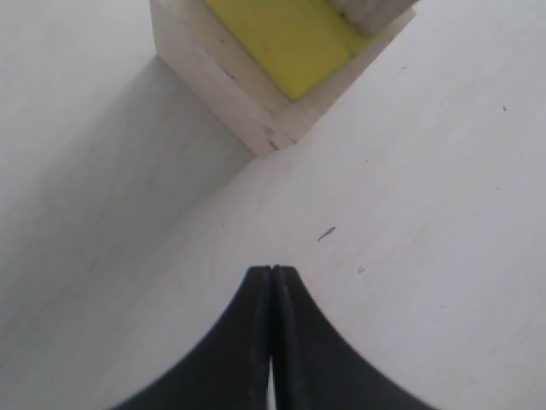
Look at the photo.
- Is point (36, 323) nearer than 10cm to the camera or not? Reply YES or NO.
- NO.
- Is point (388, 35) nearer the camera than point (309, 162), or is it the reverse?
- Point (388, 35).
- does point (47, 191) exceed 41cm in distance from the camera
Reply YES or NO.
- NO.
